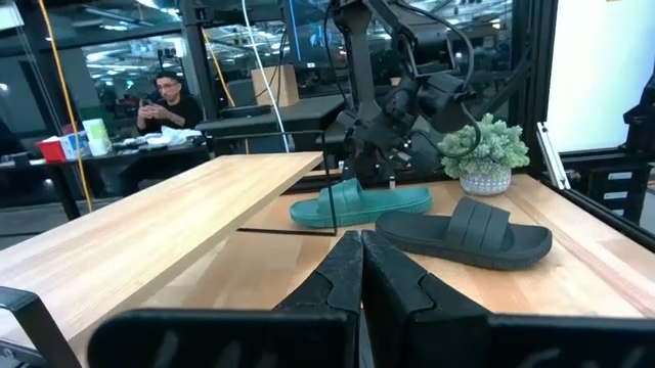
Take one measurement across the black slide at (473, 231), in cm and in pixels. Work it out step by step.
Real size ~ 22.3 cm
Endpoints: (387, 213), (549, 248)
Apparent size = sqrt((549 - 387)**2 + (248 - 213)**2) = 166 px
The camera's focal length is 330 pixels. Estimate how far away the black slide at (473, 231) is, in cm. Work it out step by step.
Distance from the camera = focal length * real size / apparent size = 330 * 22.3 / 166 = 44.3 cm
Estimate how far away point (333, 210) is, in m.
0.58
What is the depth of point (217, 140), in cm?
116.6
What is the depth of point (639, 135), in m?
0.68
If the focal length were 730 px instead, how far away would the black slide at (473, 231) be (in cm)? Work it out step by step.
Distance from the camera = focal length * real size / apparent size = 730 * 22.3 / 166 = 98.1 cm
